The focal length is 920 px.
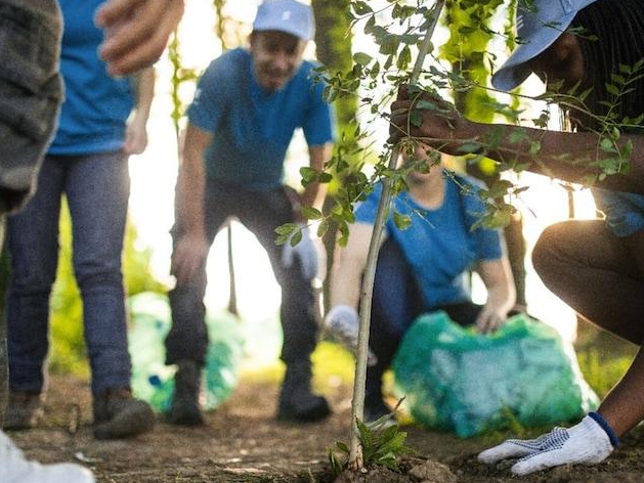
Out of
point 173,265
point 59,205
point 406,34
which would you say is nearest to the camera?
point 406,34

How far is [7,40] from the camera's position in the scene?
1.24 metres

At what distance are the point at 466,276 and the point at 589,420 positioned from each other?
2.32 metres

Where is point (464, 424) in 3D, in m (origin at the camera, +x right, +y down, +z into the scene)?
(0.50, 0.64, 3.23)

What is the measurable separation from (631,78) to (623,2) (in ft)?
0.57

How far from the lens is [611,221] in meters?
2.27

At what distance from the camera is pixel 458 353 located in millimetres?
3415

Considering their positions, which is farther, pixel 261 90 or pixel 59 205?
pixel 261 90

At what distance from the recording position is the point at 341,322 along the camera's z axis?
3.53m

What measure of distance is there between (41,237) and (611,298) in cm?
197

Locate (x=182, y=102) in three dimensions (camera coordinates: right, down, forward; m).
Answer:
(-0.91, -0.91, 6.04)

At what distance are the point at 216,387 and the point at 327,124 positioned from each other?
4.78 ft

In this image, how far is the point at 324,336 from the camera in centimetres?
370

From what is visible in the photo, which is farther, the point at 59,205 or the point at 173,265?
the point at 173,265

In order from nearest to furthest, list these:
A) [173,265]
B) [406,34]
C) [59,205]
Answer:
[406,34], [59,205], [173,265]

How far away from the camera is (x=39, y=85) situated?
4.19 feet

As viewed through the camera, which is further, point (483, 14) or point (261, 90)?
point (261, 90)

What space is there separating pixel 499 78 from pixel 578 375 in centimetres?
149

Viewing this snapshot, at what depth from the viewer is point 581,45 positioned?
2072 mm

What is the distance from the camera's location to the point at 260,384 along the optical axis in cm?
654

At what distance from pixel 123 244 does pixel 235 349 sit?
1.63 meters

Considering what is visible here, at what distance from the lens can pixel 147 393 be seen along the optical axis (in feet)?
14.3

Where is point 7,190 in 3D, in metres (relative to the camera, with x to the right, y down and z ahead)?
(-0.42, -0.07, 1.24)
